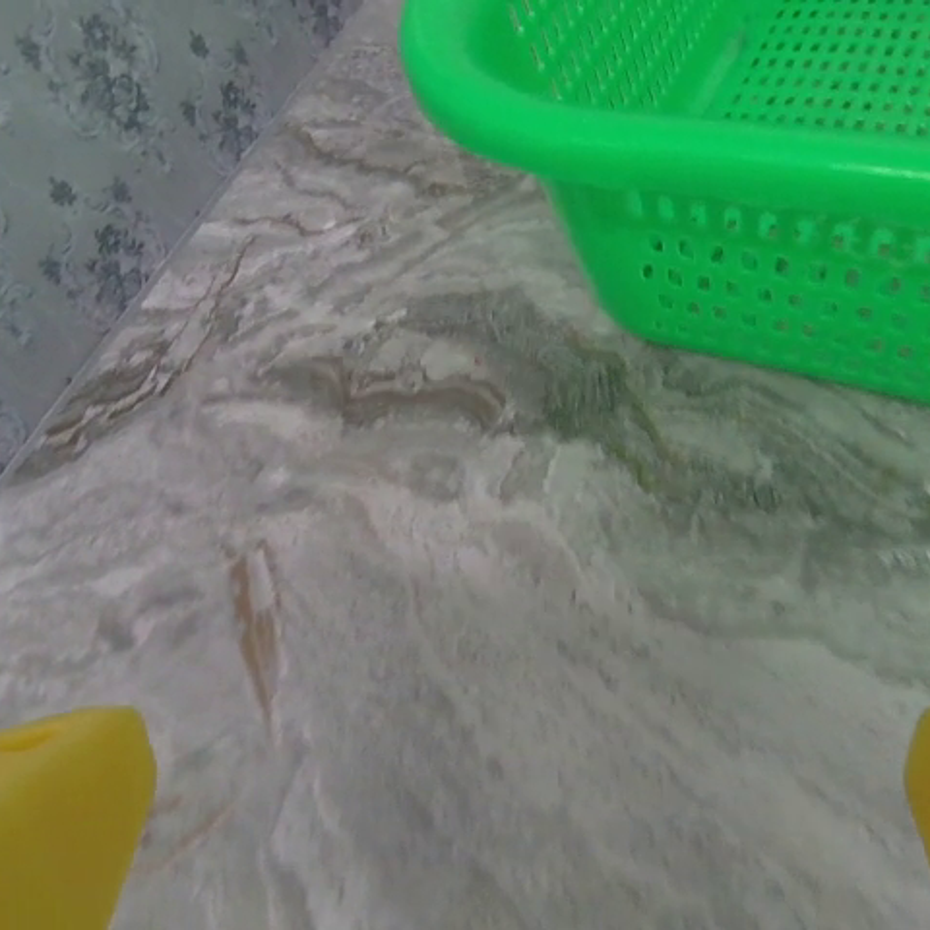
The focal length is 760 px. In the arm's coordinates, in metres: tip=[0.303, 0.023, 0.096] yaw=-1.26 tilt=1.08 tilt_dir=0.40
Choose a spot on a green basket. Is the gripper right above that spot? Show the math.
Green basket: at (847, 192)
Where the gripper would land: (590, 860)
Gap right in the picture: about 0.054 m
Gap up in the picture: about 0.080 m
Picture right, in the arm's axes = (cos(yaw), sin(yaw)) = (cos(-1.26), sin(-1.26)) = (0.306, -0.952)
Picture up, in the arm's axes = (-sin(yaw), cos(yaw)) = (0.952, 0.306)
Move = gap right * picture right + gap up * picture up = 0.054 * (0.306, -0.952) + 0.080 * (0.952, 0.306) = (0.093, -0.027) m
Goal = tip + move = (0.303, 0.023) + (0.093, -0.027) = (0.396, -0.004) m
Distance to move = sqrt(0.093^2 + (-0.027)^2) = 0.097 m
Lined up (within 0.02 m)? 0.097 >= 0.02, so no
